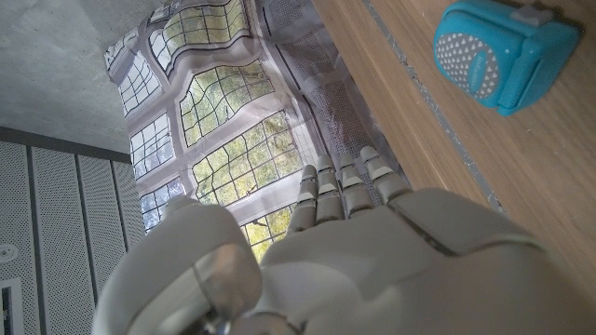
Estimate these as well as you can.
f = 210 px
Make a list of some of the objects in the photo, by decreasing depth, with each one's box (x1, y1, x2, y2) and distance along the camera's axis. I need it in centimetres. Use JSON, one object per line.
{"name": "window print curtain", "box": [106, 0, 399, 260], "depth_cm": 60.3}
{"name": "teal plastic container", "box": [433, 0, 579, 115], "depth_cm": 12.7}

